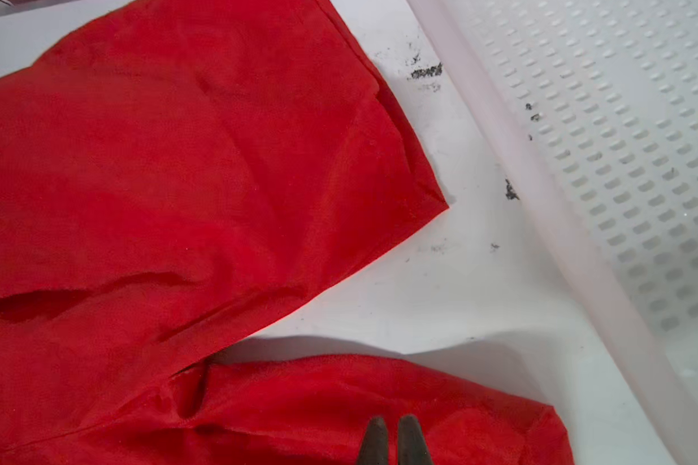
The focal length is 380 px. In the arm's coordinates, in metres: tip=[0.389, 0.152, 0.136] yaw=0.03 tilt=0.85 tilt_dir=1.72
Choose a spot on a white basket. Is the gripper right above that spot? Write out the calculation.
White basket: at (686, 41)
Where the gripper would land: (418, 406)
Error right in the image ≈ 0.186 m
Error up in the image ≈ 0.207 m
Image right, in the arm's axes = (cos(yaw), sin(yaw)) = (cos(0.03), sin(0.03)) = (1.000, 0.030)
Image up, in the arm's axes = (-sin(yaw), cos(yaw)) = (-0.030, 1.000)
Move = error right × image right + error up × image up = 0.186 × (1.000, 0.030) + 0.207 × (-0.030, 1.000) = (0.180, 0.213) m
Goal = tip + move = (0.389, 0.152) + (0.180, 0.213) = (0.569, 0.365) m
Length of the move = √(0.180² + 0.213²) = 0.279 m
Lined up (within 0.02 m)? 0.279 ≥ 0.02, so no
